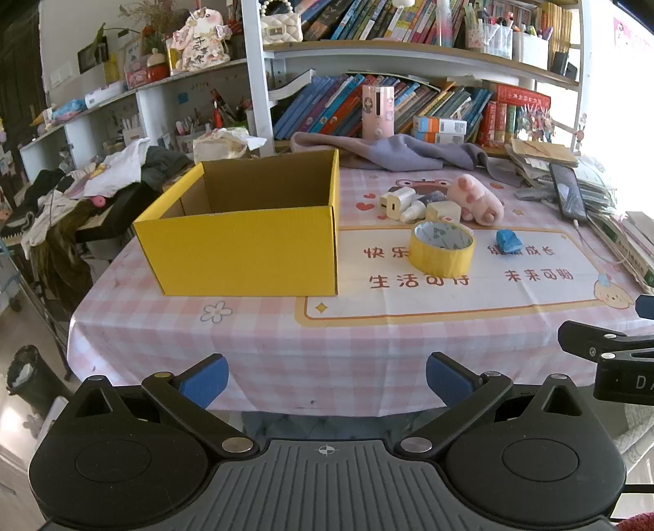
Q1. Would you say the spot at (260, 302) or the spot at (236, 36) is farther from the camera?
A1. I'd go with the spot at (236, 36).

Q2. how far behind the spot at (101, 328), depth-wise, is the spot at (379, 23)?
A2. Close to 24.0 cm.

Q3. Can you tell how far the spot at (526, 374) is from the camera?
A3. Approximately 34.5 cm.

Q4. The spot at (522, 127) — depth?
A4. It's roughly 66.8 cm from the lens.

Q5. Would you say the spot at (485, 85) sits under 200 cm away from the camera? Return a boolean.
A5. True

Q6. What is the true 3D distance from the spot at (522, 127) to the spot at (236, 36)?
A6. They're about 84.5 cm apart.

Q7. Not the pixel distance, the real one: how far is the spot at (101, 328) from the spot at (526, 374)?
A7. Straight line: 59.9 cm.

